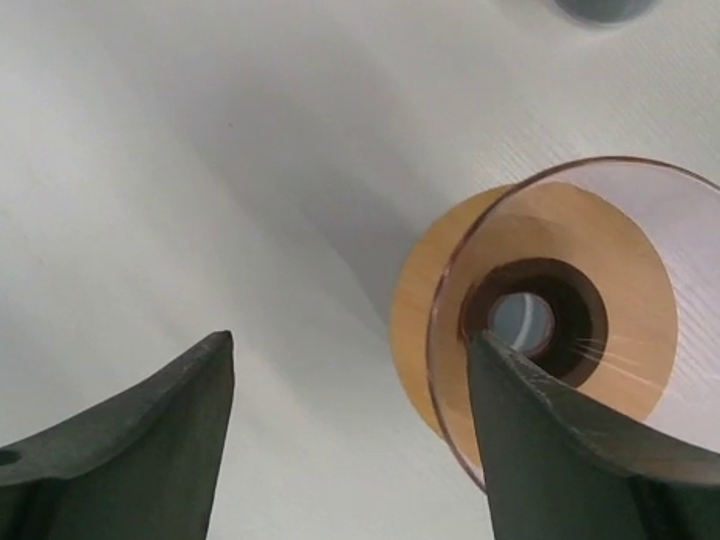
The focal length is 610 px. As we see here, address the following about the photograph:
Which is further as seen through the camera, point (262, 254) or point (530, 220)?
point (262, 254)

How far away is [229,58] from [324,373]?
212 mm

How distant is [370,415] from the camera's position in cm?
38.7

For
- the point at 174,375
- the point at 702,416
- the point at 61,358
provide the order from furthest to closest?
1. the point at 61,358
2. the point at 702,416
3. the point at 174,375

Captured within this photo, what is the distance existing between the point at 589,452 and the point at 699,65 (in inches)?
16.17

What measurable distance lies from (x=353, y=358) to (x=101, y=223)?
182mm

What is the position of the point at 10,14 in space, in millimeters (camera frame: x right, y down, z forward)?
(-225, -164, 383)

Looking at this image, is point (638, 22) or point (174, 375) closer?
point (174, 375)

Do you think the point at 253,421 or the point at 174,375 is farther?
the point at 253,421

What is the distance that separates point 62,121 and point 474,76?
0.27 metres

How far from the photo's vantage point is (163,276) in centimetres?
38.3

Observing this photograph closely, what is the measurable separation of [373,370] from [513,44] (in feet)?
0.76

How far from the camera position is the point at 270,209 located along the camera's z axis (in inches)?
15.20

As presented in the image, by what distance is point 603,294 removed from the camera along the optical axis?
0.816 ft

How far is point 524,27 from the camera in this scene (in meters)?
0.40

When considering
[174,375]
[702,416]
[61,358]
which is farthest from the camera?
[61,358]

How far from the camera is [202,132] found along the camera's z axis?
1.265 ft

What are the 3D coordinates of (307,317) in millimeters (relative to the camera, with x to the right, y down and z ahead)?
(-33, 31, 386)

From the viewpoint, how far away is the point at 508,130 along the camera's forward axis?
0.39 meters

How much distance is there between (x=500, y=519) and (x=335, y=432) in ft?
0.91

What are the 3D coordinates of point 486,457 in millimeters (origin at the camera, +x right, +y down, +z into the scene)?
(27, 40, 130)

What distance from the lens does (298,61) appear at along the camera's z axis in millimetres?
389

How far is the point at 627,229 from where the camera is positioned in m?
0.24
